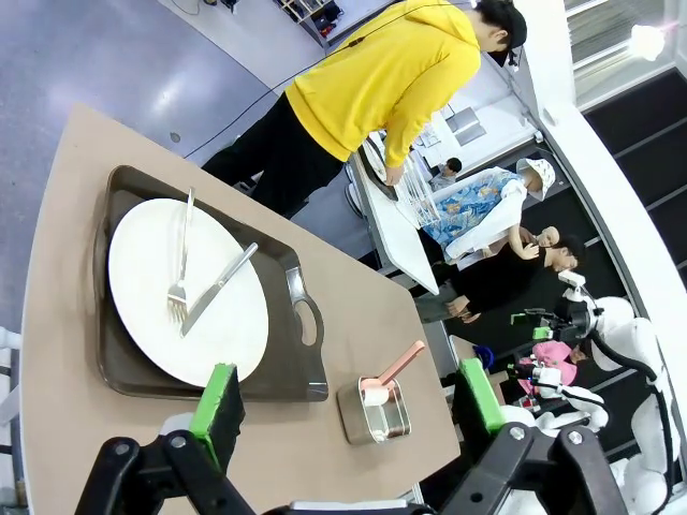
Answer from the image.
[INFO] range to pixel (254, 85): 308 cm.
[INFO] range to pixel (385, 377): 70 cm.
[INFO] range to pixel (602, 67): 332 cm.
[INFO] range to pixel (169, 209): 48 cm.
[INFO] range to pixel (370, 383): 69 cm.
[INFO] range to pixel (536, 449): 9 cm.
